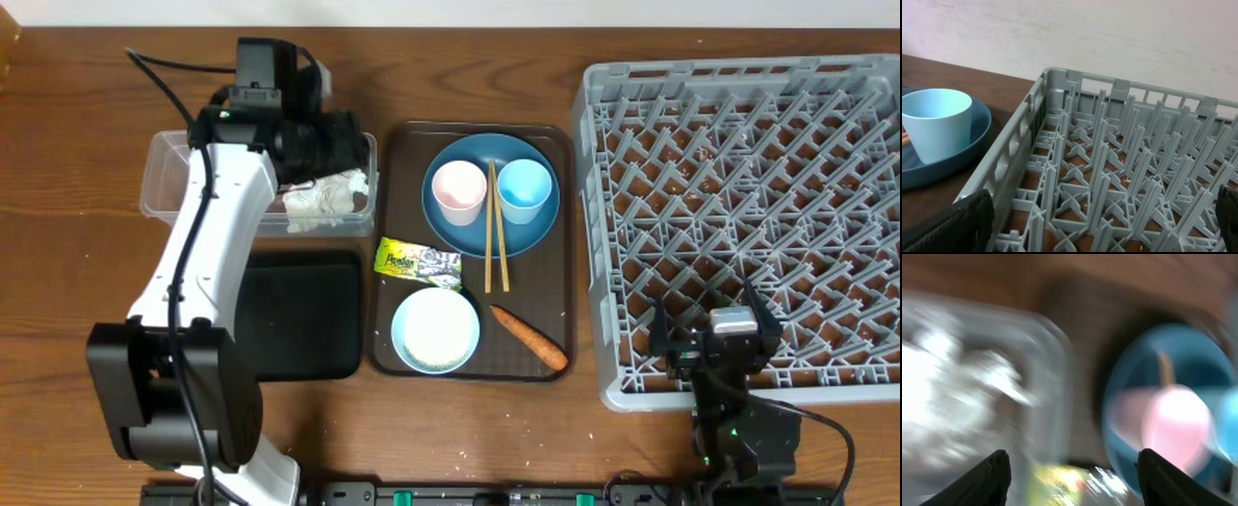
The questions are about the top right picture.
the light blue cup seen at (937,122) horizontal offset from tool tip: Left 17.9 cm
the rack seen at (1157,183) horizontal offset from tool tip: Right 5.9 cm
the light blue cup seen at (937,122) forward separation from the gripper tips along the approach axis: 15.3 cm
fingers to the rack seen at (1157,183) forward along the gripper's axis: 11.7 cm
